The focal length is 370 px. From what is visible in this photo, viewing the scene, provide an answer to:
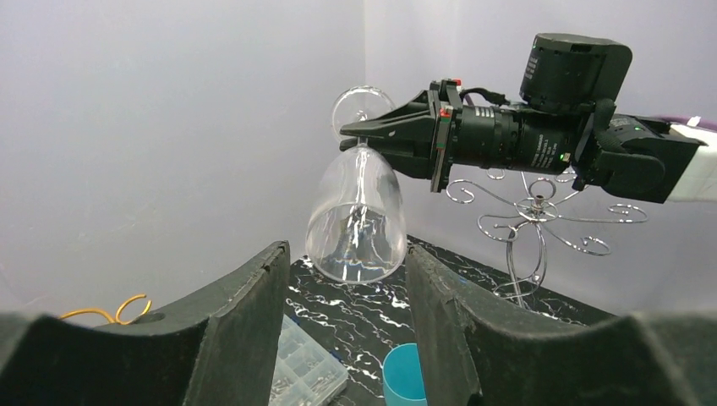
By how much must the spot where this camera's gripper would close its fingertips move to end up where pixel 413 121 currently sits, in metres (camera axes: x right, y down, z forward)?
(0.054, -0.089, 0.155)

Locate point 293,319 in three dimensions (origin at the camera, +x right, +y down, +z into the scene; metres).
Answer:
(-0.123, 0.238, 0.770)

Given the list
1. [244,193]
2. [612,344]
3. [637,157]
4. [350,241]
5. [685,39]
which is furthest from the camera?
[244,193]

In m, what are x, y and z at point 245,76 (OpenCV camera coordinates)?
(-0.200, -0.244, 0.685)

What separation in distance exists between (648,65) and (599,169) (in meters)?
0.418

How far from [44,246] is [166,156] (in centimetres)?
21.2

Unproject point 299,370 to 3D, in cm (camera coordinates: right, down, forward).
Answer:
(-9.0, 28.1, 62.7)

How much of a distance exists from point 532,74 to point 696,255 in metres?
0.614

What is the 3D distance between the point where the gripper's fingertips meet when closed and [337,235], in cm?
4.7

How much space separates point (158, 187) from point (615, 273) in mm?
899

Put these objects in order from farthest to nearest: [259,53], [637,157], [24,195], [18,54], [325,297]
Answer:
[325,297] > [259,53] > [24,195] > [18,54] > [637,157]

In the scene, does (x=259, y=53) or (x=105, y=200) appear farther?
(x=259, y=53)

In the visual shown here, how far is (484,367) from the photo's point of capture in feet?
0.205

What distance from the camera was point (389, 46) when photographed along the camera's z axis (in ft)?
2.781

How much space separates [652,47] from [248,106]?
0.686 metres

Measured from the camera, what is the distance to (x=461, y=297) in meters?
0.089

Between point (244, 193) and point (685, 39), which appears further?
point (244, 193)

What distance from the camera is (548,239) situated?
80.4 cm

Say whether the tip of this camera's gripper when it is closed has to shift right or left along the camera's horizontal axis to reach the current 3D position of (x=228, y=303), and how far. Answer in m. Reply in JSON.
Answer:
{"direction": "left", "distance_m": 0.026}

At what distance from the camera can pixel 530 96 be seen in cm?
31.4

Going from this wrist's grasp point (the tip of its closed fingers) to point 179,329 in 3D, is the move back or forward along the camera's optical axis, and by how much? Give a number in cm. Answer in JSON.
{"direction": "back", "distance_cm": 8.8}

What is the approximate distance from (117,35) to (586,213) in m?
0.866

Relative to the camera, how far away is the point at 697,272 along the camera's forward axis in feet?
2.174

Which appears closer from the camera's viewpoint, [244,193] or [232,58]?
[232,58]

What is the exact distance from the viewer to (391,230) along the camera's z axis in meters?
0.194

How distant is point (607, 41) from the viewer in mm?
292

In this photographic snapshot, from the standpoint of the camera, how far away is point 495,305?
0.273 ft
